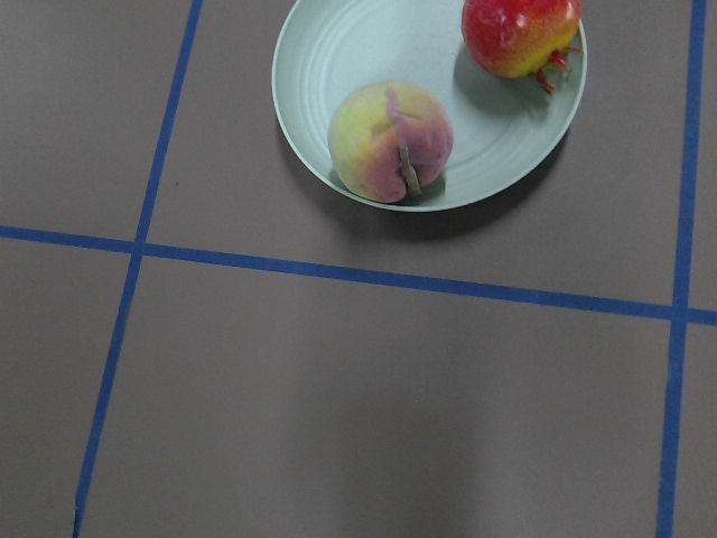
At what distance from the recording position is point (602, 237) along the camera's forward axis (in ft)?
1.205

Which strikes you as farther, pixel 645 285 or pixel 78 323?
pixel 78 323

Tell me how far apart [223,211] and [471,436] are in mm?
254

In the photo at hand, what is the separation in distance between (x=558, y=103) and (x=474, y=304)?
6.15 inches

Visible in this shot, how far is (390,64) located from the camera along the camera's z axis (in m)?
0.407

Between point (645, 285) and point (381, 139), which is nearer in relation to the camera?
point (381, 139)

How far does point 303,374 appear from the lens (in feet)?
1.258

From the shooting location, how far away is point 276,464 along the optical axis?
1.232ft

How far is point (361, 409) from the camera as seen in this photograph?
0.373m

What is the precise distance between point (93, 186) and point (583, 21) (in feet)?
1.367

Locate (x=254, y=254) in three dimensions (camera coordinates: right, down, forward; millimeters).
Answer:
(-81, -10, 405)

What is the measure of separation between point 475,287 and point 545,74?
0.529ft

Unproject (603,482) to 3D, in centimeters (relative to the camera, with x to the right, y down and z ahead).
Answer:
(16.2, 14.3, 34.2)

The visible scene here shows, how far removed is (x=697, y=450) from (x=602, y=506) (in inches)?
2.84

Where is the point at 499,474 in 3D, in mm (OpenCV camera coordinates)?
(96, 142, 352)

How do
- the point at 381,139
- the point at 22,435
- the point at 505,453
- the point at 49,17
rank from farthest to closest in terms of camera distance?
the point at 49,17 → the point at 22,435 → the point at 505,453 → the point at 381,139

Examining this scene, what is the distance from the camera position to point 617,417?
1.138 feet

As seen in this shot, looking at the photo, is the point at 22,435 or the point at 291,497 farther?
the point at 22,435

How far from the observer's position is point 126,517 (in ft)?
1.262

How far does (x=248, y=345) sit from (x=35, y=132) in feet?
0.907

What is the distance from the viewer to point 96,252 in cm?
42.5

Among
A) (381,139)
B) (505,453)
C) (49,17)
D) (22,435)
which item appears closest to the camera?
(381,139)

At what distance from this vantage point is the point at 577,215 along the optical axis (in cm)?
37.2
